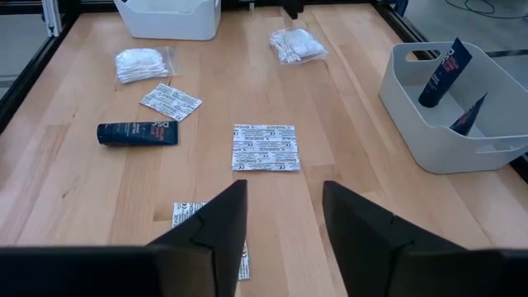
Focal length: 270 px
How wide should I open the fingers to get around the small dark tube at (147, 133)? A rough figure will do. Don't use digits. three centimetres
